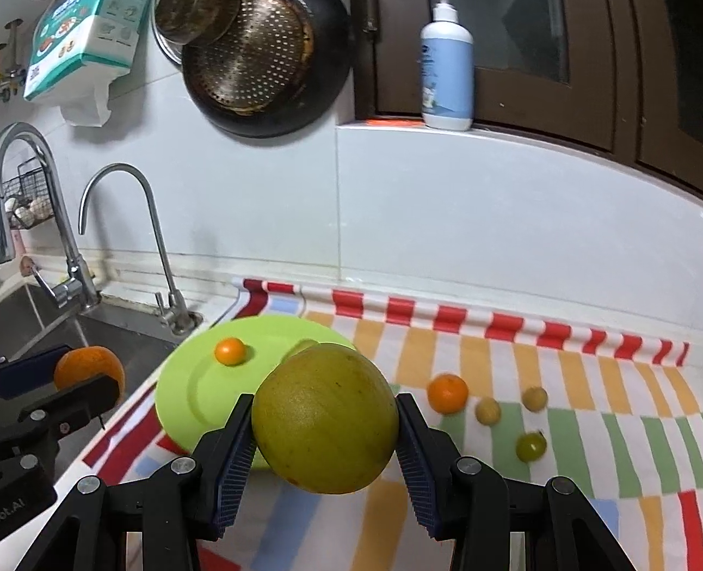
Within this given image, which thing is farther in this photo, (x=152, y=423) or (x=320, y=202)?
(x=320, y=202)

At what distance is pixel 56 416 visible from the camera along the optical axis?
0.09 meters

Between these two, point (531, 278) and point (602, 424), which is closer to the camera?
point (602, 424)

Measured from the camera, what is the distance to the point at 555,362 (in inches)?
14.37

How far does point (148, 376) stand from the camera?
364 millimetres

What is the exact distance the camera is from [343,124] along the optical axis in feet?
1.21

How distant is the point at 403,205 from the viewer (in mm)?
389

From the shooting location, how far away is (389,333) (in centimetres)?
42.2

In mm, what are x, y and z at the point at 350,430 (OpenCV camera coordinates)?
(0, 40, 87)

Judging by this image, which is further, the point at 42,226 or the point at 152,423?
the point at 42,226

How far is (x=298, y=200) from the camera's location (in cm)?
42.0

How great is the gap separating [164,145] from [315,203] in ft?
0.85

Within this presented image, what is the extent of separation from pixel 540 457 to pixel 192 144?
56.1cm

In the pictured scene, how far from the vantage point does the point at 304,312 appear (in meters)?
0.47

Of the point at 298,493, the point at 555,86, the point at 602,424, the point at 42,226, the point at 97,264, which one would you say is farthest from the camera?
the point at 42,226

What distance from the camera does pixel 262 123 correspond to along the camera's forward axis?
0.35 meters

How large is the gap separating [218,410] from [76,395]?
20.7 cm

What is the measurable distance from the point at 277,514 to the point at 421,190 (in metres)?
0.36

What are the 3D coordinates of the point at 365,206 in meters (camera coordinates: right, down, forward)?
(0.018, -0.096, 0.402)

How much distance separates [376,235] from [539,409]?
10.97 inches

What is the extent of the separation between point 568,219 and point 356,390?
373mm

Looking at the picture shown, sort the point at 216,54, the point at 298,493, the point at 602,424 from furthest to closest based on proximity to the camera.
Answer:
the point at 216,54 → the point at 602,424 → the point at 298,493

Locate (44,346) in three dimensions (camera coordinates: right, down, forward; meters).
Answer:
(-0.543, 0.097, 0.403)
